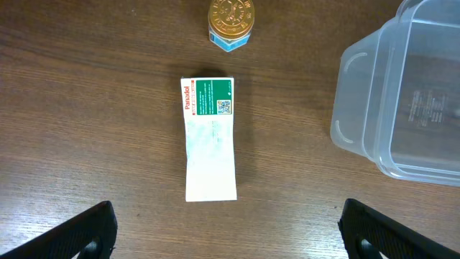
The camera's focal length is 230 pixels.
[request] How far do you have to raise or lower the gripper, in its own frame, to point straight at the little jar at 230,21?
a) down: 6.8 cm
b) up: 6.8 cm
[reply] b
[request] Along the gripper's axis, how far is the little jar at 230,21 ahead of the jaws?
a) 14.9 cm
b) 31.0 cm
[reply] a
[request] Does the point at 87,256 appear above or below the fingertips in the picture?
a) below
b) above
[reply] a
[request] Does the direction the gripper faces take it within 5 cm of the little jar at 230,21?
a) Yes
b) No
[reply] b
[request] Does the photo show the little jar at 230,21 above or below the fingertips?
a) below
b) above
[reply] b
